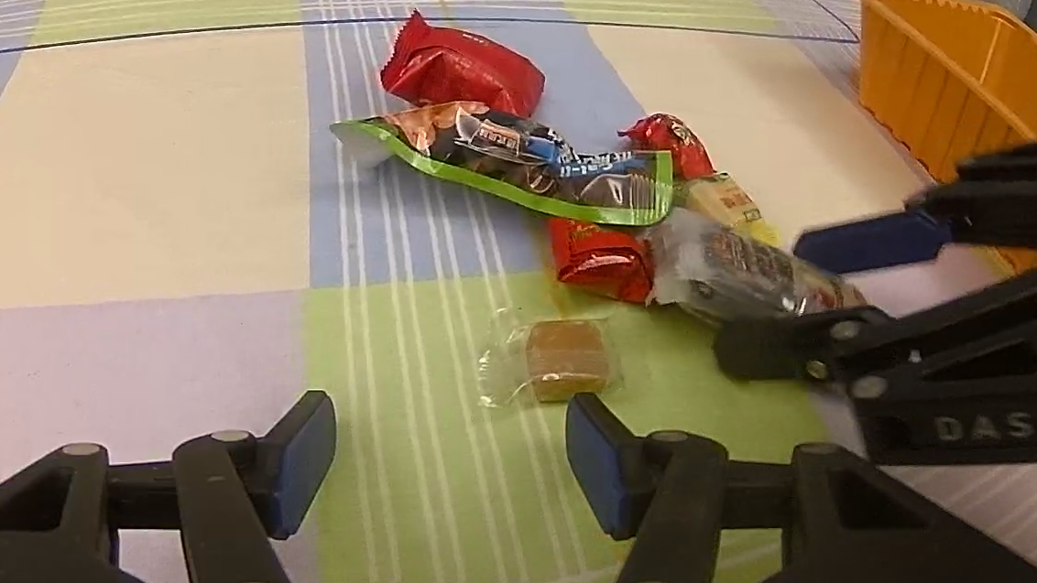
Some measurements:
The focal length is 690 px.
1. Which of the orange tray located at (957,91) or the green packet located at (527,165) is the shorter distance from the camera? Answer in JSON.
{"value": "green packet"}
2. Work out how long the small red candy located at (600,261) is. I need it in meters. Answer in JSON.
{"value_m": 0.032}
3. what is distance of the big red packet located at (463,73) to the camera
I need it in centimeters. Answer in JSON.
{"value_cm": 25.3}
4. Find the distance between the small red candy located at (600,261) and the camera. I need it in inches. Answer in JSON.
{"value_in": 7.9}
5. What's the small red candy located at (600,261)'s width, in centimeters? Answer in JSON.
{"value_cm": 2.0}
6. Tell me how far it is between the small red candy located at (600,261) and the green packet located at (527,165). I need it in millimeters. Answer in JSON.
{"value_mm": 40}
